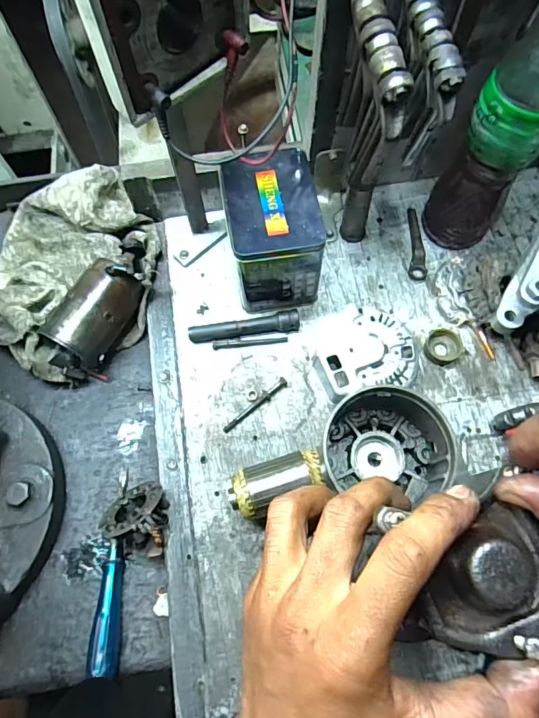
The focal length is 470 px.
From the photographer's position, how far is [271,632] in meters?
0.203

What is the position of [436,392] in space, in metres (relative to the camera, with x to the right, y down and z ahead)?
(0.186, 0.037, 0.523)

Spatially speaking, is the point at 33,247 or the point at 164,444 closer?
the point at 164,444

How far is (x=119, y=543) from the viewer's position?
48.6 cm

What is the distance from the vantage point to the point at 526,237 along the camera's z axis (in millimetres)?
590

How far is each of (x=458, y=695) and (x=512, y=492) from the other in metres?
0.085

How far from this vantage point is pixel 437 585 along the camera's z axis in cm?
20.4

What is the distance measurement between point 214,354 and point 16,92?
0.796 meters

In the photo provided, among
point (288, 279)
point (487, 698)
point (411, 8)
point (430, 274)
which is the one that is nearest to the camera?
point (487, 698)

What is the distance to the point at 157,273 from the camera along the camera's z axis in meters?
0.582

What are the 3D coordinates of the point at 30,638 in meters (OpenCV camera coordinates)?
(-0.239, 0.279, 0.464)

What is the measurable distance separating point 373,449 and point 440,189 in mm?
364

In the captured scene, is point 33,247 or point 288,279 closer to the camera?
point 288,279

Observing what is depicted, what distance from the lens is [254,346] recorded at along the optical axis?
54.6 cm

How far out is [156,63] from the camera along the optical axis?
0.331 m

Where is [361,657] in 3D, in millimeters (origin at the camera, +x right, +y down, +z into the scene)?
(34, 110, 174)

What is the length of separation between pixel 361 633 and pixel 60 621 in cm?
41.6

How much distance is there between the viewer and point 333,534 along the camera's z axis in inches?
8.16

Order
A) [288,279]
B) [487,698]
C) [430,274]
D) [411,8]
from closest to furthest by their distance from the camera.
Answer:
1. [487,698]
2. [411,8]
3. [288,279]
4. [430,274]

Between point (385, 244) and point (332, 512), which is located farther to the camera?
point (385, 244)

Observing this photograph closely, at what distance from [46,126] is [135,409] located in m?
0.793

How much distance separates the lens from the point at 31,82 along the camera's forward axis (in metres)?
0.907

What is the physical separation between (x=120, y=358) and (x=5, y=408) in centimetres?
13.9
